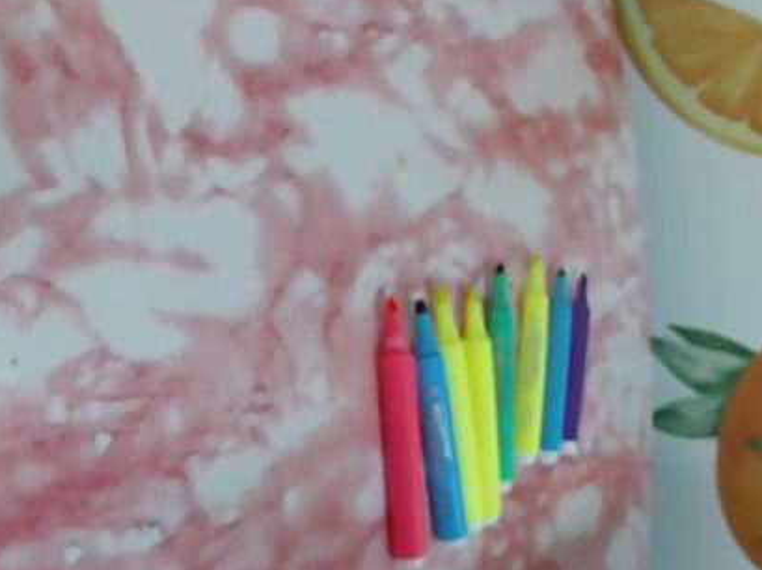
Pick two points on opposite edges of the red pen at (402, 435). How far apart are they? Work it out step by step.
Physical size ≈ 11.7 cm
Edge pixels: (393, 298), (410, 557)
Size in pixels = √((410 − 393)² + (557 − 298)²) = 260 px
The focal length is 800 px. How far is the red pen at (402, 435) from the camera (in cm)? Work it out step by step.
Depth = focal length × physical size ÷ size in pixels = 800 × 11.7 ÷ 260 = 36.0 cm
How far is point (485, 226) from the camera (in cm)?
42.7
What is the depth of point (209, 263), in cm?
28.2
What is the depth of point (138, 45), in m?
0.265
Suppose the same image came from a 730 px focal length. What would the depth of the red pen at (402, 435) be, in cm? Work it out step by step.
Depth = focal length × physical size ÷ size in pixels = 730 × 11.7 ÷ 260 = 32.9 cm
